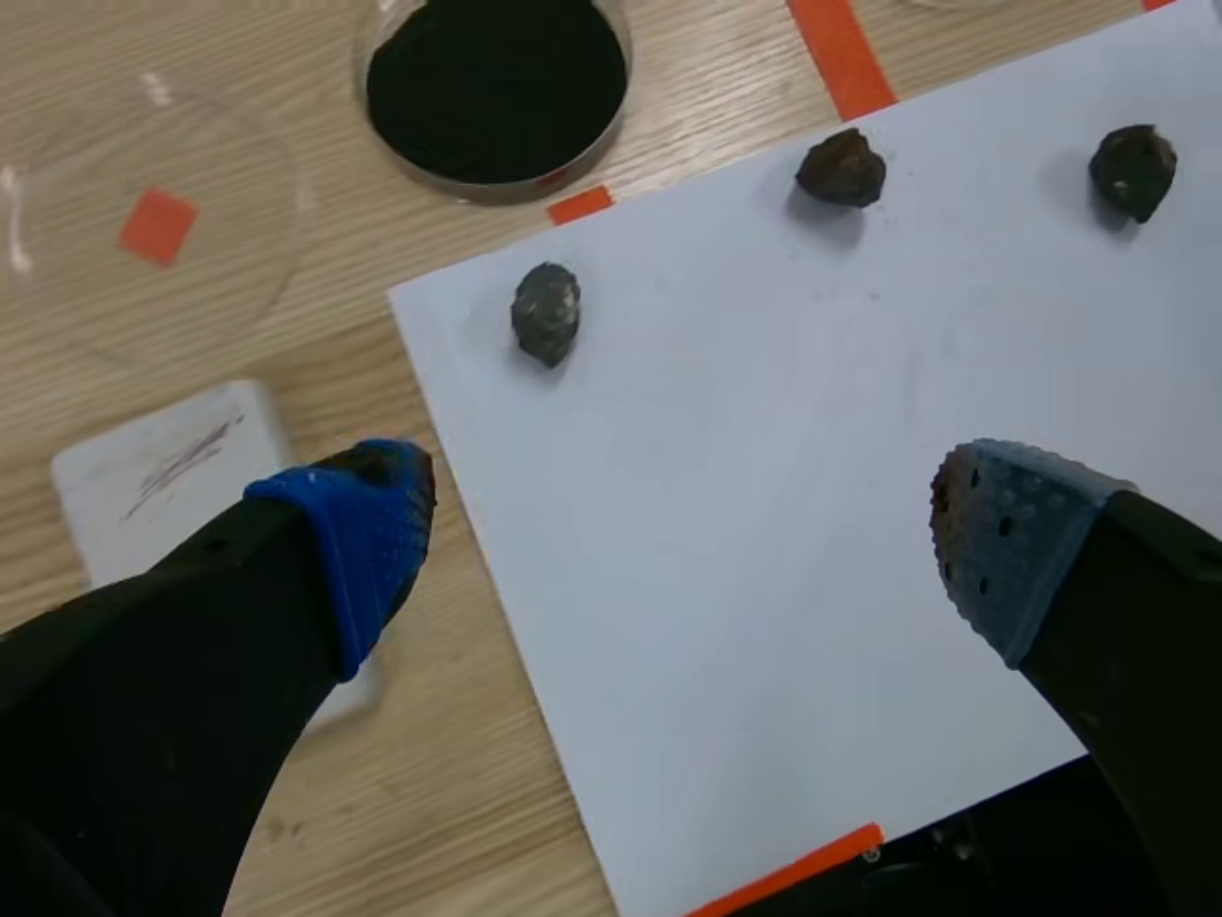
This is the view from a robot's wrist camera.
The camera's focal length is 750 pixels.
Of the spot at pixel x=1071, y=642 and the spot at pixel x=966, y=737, the spot at pixel x=1071, y=642 is higher.
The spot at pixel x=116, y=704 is 16 cm above the table.
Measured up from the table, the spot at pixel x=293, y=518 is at 13 cm.
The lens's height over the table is 22 cm.
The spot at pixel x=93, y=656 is 16 cm above the table.
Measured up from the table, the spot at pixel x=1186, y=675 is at 15 cm.
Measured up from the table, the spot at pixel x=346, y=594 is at 12 cm.
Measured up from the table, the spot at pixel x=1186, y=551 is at 15 cm.
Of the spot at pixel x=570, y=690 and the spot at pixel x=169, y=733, the spot at pixel x=169, y=733 is higher.
